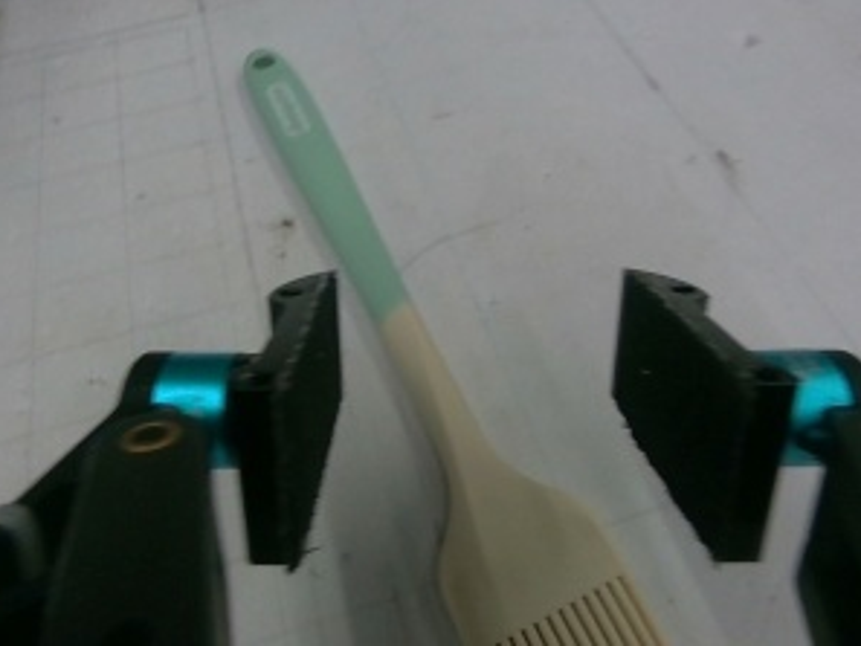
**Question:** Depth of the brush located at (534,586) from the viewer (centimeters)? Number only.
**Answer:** 11.1

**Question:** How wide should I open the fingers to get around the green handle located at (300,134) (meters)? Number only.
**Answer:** 0.013

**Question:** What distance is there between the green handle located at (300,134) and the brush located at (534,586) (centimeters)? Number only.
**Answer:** 13.1

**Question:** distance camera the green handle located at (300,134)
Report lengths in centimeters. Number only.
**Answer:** 17.9

